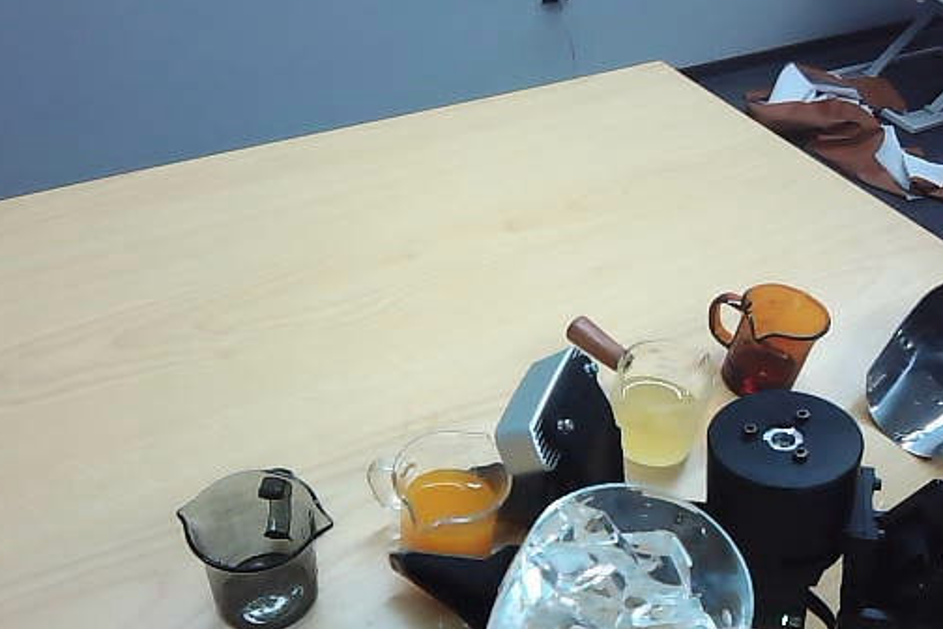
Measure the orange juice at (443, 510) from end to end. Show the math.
Real size ≈ 4.7 cm
Opposite edges: (405, 506), (494, 516)
Size in pixels = sqrt((494 - 405)^2 + (516 - 506)^2) = 90 px
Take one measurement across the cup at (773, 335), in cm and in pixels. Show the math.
Real size ≈ 6.8 cm
Opposite edges: (726, 347), (830, 323)
Size in pixels = sqrt((830 - 726)^2 + (347 - 323)^2) = 107 px
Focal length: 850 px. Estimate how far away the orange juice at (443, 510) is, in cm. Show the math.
Distance = focal length * real size / size in pixels = 850 * 4.7 / 90 = 44.4 cm
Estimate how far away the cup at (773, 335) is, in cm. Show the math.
Distance = focal length * real size / size in pixels = 850 * 6.8 / 107 = 54.0 cm
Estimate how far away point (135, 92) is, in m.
1.730
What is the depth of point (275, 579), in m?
0.396
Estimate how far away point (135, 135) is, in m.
1.784
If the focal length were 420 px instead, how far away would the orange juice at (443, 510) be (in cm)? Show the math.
Distance = focal length * real size / size in pixels = 420 * 4.7 / 90 = 21.9 cm
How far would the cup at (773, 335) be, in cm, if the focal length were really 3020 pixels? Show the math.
Distance = focal length * real size / size in pixels = 3020 * 6.8 / 107 = 191.9 cm
